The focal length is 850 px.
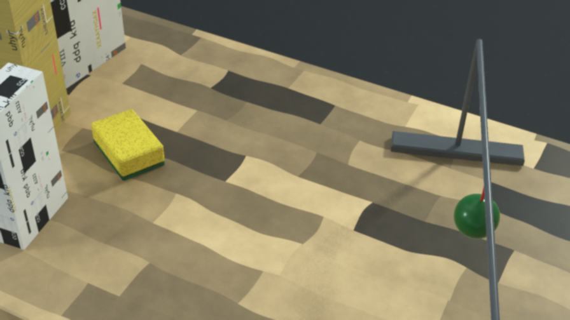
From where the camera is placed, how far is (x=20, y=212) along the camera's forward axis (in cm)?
87.4

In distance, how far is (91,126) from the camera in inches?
39.99

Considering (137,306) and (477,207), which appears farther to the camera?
(137,306)

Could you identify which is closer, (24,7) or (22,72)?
(22,72)

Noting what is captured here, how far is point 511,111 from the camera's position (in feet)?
7.43

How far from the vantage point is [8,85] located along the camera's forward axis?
826 mm

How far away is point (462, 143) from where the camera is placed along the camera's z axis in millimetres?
1033

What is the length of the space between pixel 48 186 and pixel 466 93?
0.48 m

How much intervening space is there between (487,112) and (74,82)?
4.591 ft

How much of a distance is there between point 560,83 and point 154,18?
1.47 metres

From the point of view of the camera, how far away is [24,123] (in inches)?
33.03

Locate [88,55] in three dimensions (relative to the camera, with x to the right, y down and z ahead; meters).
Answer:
(-0.262, -0.140, 1.129)

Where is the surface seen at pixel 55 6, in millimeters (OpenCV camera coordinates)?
(-282, -189, 1041)

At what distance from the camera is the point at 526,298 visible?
0.87m

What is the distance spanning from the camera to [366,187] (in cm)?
98.8

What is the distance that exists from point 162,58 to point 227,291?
43.0cm
